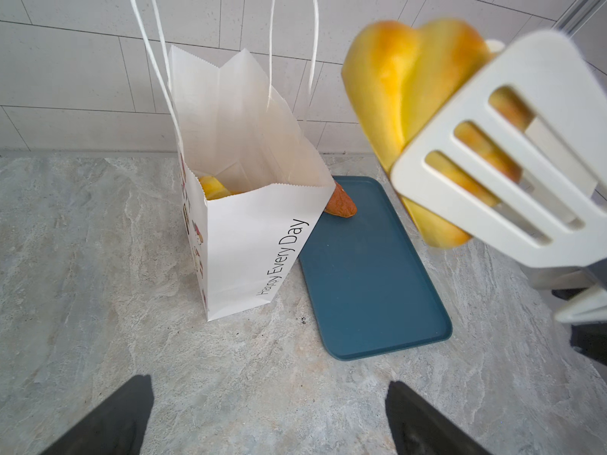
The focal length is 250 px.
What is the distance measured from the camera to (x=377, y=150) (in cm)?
10.4

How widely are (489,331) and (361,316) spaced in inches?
11.17

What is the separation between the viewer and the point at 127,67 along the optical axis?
0.422 metres

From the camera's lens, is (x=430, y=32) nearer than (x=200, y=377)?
Yes

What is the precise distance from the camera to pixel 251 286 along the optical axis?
33.9 centimetres

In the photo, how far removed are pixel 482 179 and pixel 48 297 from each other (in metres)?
0.501

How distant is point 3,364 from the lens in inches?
10.55

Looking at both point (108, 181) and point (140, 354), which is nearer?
point (140, 354)

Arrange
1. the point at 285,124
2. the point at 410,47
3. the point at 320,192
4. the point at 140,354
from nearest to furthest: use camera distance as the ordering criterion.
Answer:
the point at 410,47, the point at 320,192, the point at 285,124, the point at 140,354

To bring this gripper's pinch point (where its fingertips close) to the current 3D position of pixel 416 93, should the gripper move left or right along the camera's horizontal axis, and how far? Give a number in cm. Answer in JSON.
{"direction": "right", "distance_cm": 5.0}

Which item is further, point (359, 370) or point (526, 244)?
point (359, 370)

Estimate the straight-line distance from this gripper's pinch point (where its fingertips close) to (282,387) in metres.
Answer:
0.326

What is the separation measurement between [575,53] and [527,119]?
17mm

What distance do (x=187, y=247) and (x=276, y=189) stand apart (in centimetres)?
30.9

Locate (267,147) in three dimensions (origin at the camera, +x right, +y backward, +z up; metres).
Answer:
(-0.049, -0.326, 0.094)

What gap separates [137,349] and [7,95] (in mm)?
461

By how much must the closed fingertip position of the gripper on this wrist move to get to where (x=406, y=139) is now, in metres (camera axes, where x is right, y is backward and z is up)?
(0.049, -0.009, 0.085)

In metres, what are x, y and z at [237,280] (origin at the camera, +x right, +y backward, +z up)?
(-0.083, -0.302, -0.061)

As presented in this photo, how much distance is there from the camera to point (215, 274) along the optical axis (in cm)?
26.3

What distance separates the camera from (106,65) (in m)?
0.406

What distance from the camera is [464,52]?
9.0 cm

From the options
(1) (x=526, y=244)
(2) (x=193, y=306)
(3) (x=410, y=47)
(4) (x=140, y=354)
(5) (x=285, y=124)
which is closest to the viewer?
(3) (x=410, y=47)

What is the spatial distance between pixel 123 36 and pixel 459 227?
1.750 ft

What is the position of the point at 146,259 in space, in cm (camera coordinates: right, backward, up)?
(-26.8, -40.0, -5.0)

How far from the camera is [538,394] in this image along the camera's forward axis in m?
0.513

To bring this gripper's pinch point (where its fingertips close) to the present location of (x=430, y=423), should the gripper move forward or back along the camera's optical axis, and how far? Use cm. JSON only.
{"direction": "back", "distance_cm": 1.8}

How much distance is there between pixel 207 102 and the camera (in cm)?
31.5
